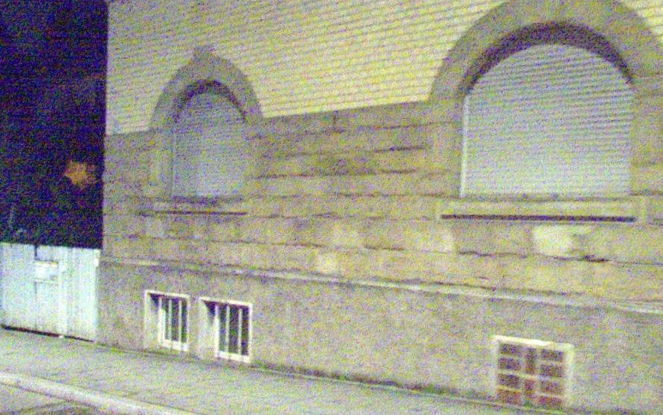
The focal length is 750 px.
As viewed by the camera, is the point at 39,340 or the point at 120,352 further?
the point at 39,340

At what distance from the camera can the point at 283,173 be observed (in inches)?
342

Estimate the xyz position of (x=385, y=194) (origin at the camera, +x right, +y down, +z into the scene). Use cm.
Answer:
(56, -13, 773)

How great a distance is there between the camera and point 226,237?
9289mm

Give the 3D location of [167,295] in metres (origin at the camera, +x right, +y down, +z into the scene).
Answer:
(-2.19, 1.14, 9.98)

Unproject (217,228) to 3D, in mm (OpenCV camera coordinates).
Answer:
(-1423, 265, 9360)

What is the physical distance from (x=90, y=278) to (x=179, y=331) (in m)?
1.99

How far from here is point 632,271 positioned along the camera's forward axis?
6.03 meters

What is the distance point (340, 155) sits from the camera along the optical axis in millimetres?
8109

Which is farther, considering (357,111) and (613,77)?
(357,111)

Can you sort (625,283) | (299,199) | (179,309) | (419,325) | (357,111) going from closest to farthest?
(625,283) → (419,325) → (357,111) → (299,199) → (179,309)

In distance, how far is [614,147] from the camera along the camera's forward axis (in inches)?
252

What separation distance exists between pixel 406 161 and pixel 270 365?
9.28 ft

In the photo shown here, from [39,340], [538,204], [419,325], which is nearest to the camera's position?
[538,204]

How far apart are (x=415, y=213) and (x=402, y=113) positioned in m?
0.99

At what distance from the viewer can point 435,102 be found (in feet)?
24.0

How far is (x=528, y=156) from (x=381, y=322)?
2164 millimetres

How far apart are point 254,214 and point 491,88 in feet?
10.5

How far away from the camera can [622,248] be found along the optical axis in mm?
6107

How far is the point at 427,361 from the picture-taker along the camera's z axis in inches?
282

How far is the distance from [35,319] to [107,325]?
90.5 inches

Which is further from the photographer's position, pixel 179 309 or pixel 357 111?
pixel 179 309

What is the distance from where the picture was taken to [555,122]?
6744 mm
